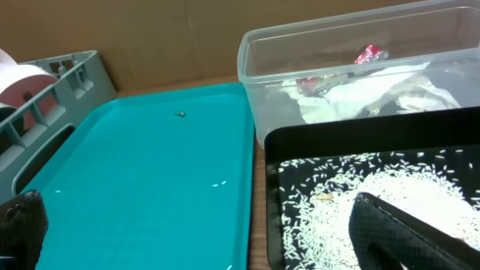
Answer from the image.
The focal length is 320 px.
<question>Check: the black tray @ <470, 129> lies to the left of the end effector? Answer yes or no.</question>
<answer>no</answer>
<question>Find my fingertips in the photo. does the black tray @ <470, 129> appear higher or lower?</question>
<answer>higher</answer>
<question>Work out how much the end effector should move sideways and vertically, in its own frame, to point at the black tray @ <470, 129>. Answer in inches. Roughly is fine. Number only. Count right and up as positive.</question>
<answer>11, -4</answer>
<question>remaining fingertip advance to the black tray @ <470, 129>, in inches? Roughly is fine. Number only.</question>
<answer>8</answer>
